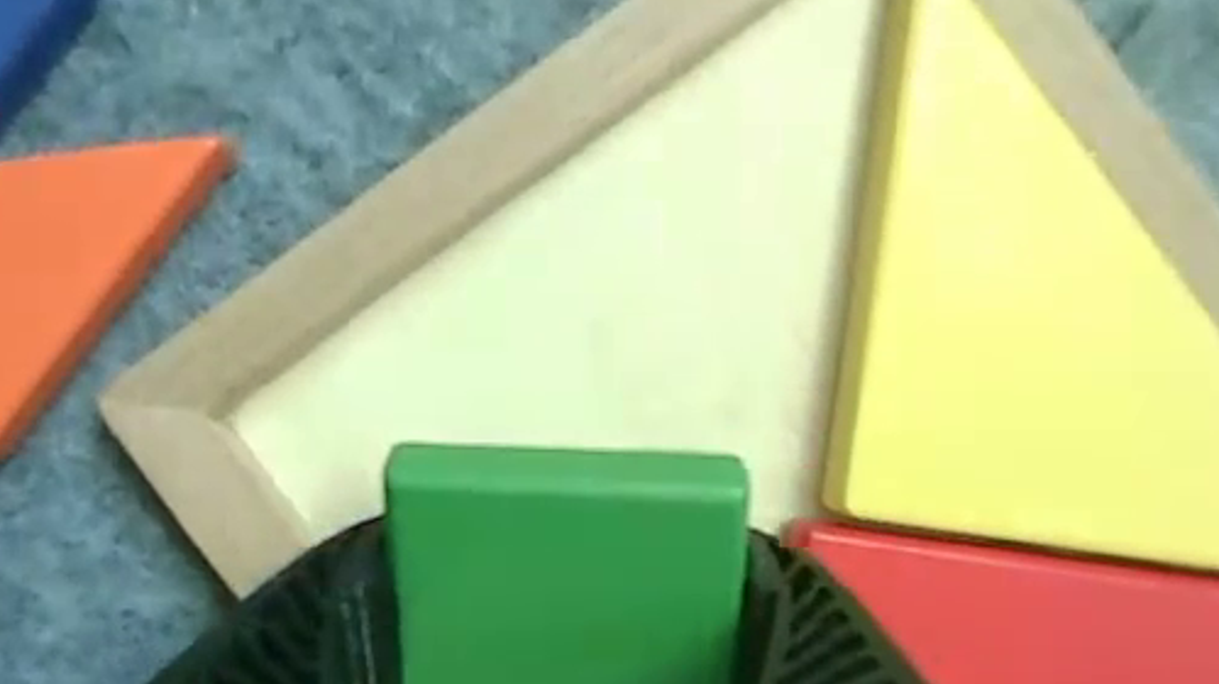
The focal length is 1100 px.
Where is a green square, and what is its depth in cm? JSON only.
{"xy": [567, 609], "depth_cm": 11.3}
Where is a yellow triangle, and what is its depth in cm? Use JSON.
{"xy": [1041, 326], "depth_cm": 13.0}
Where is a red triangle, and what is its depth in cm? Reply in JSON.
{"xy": [1041, 658], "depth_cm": 12.9}
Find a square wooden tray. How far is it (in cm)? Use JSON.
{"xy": [533, 108], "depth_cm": 13.1}
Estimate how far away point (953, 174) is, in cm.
13.1
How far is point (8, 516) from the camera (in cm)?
13.8
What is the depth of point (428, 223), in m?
0.131
